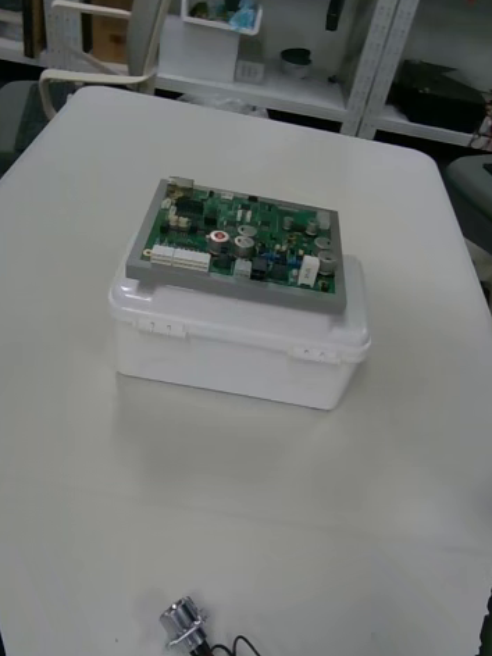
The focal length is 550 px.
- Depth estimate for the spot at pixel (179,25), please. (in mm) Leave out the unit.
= 2542
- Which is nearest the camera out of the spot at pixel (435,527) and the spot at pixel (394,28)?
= spot at pixel (435,527)
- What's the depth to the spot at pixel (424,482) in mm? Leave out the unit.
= 542
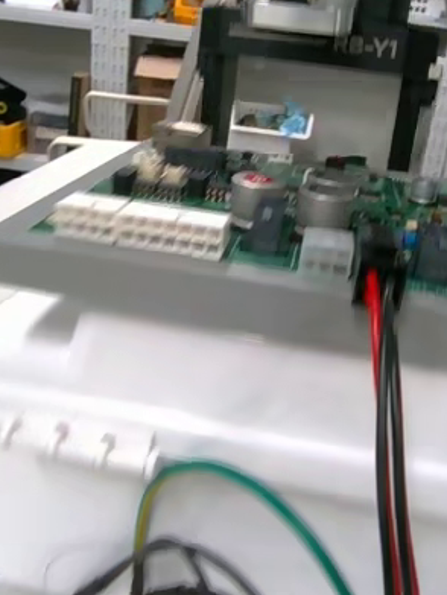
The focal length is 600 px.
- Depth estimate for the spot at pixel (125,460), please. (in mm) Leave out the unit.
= 194
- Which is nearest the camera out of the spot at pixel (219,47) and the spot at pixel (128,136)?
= spot at pixel (219,47)
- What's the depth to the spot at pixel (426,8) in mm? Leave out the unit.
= 2246
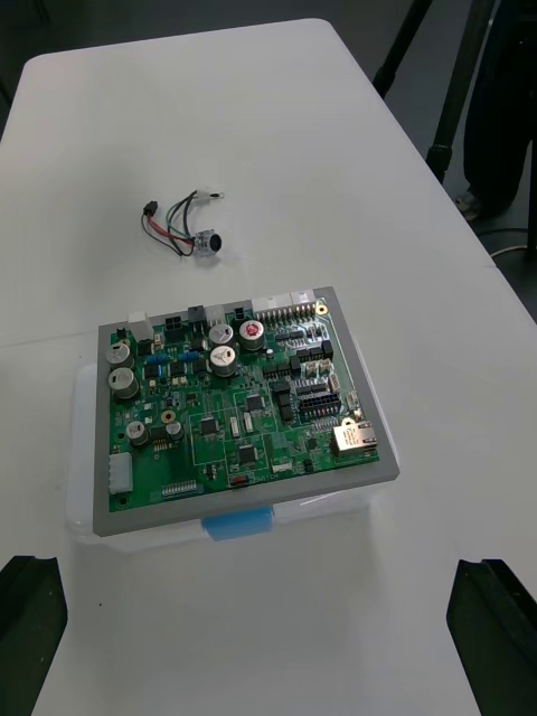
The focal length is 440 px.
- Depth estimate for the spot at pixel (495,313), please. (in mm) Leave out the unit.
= 523
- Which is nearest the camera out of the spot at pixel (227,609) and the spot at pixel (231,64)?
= spot at pixel (227,609)
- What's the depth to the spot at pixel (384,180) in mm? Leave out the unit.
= 684
